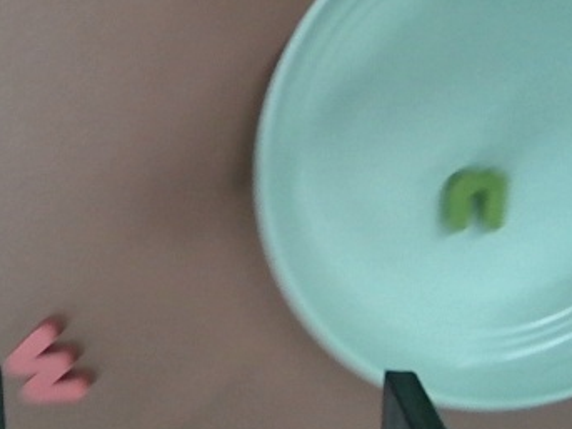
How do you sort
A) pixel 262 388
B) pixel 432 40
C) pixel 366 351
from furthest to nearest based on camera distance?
pixel 262 388 > pixel 366 351 > pixel 432 40

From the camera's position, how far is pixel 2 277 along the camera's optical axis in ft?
0.842

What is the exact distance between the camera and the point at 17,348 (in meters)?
0.265

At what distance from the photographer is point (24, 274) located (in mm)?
257

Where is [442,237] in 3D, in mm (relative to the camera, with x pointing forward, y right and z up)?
(268, 63, -9)

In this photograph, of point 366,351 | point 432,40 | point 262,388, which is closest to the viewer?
point 432,40

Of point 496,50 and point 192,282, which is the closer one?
point 496,50

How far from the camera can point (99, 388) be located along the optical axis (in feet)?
0.911

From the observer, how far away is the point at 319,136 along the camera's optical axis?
246 millimetres

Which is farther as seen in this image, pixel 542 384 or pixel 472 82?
pixel 542 384

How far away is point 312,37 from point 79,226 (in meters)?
0.117

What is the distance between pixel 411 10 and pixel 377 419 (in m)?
0.177

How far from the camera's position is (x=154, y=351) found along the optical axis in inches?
10.82

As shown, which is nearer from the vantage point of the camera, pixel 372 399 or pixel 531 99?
pixel 531 99

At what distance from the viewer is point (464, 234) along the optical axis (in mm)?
269

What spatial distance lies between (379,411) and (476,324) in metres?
0.058

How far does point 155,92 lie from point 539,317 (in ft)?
0.605

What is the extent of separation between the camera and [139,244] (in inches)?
10.18

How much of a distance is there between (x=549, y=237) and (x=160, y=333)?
0.165 metres

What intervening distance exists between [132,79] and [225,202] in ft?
0.199

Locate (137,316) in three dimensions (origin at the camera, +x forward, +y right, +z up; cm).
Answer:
(26.9, -6.2, -4.2)

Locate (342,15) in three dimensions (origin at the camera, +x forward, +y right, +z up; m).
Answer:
(0.227, 0.020, 0.071)

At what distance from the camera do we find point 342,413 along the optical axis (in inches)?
11.61
